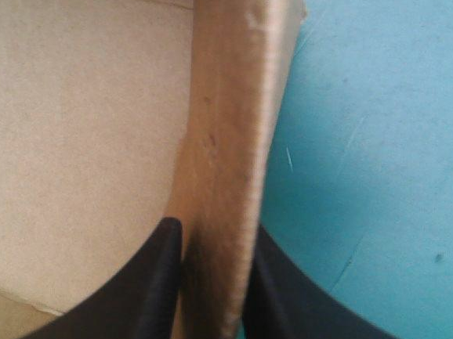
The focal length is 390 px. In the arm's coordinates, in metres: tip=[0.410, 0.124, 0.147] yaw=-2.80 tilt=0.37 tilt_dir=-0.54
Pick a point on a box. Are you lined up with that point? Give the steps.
Box: at (57, 131)
Going straight down, the gripper lands at: (240, 201)
Gap right in the image ≈ -0.092 m
Gap up in the image ≈ 0.032 m
Image right, in the arm's axes = (cos(yaw), sin(yaw)) = (cos(-2.80), sin(-2.80)) = (-0.942, -0.335)
Image up, in the arm's axes = (-sin(yaw), cos(yaw)) = (0.335, -0.942)
Move = gap right × image right + gap up × image up = -0.092 × (-0.942, -0.335) + 0.032 × (0.335, -0.942) = (0.097, 0.001) m
Target = tip + move = (0.410, 0.124) + (0.097, 0.001) = (0.507, 0.125) m
Length of the move = √(0.097² + 0.001²) = 0.097 m
Lined up (within 0.02 m)? 0.097 ≥ 0.02, so no
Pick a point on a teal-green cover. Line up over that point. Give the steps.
Teal-green cover: at (363, 131)
Going straight down, the gripper lands at: (240, 201)
Gap right in the image ≈ 0.055 m
Gap up in the image ≈ 0.035 m
Image right, in the arm's axes = (cos(yaw), sin(yaw)) = (cos(-2.80), sin(-2.80)) = (-0.942, -0.335)
Image up, in the arm's axes = (-sin(yaw), cos(yaw)) = (0.335, -0.942)
Move = gap right × image right + gap up × image up = 0.055 × (-0.942, -0.335) + 0.035 × (0.335, -0.942) = (-0.040, -0.051) m
Target = tip + move = (0.410, 0.124) + (-0.040, -0.051) = (0.370, 0.073) m
Length of the move = √((-0.040)² + (-0.051)²) = 0.065 m
Lined up before the move (within 0.02 m)? 0.065 ≥ 0.02, so no
